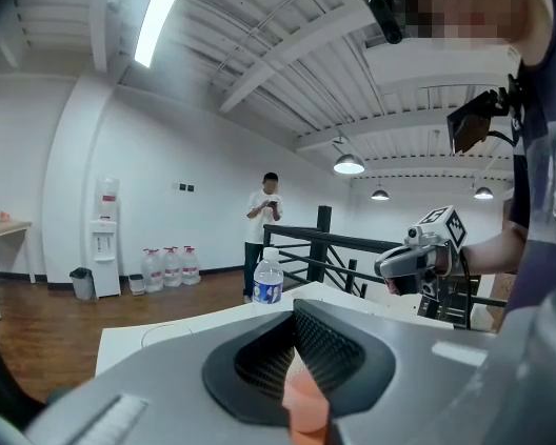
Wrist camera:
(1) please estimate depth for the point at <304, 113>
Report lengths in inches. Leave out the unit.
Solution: 98.0
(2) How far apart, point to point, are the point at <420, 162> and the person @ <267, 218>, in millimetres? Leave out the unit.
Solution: 3821
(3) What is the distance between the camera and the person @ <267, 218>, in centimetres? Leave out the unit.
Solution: 189.7
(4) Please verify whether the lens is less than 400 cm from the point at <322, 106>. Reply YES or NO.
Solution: YES.
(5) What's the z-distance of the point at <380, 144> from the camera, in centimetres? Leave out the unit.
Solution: 288.3
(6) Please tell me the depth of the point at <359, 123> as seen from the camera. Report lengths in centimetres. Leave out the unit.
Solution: 230.3
